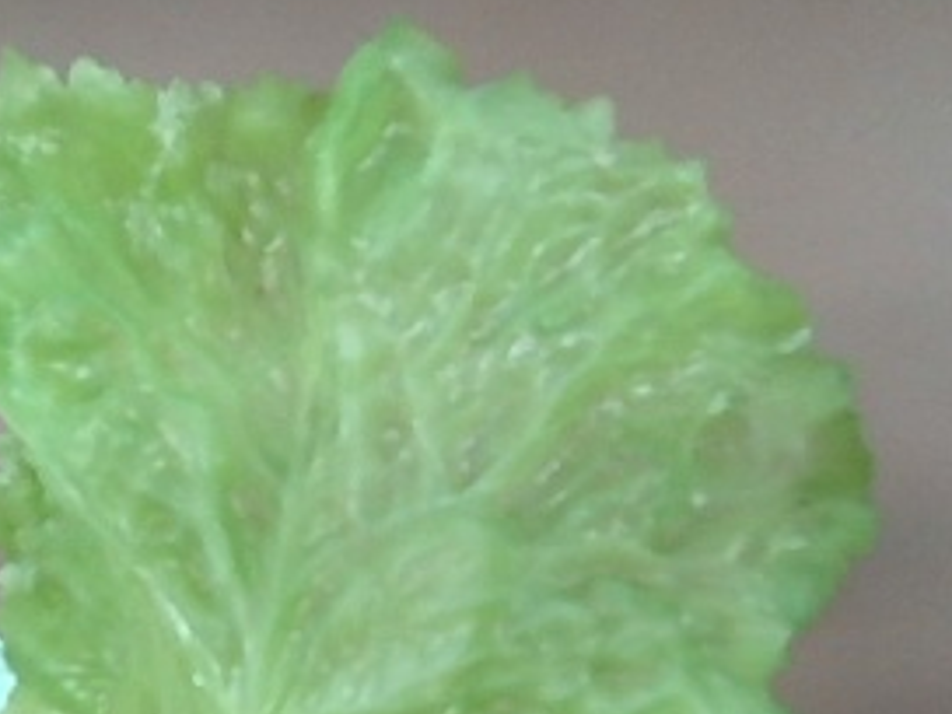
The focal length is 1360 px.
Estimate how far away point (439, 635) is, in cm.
15.7
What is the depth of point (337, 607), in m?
0.153
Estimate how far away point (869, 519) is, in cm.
16.7
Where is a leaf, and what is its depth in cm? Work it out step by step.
Position in the image: (379, 484)
Opposite edges: (0, 570), (871, 525)
Size in pixels = √((871 - 0)² + (570 - 525)²) = 872 px
Real size ≈ 10.6 cm
Distance = focal length · real size / size in pixels = 1360 · 10.6 / 872 = 16.5 cm
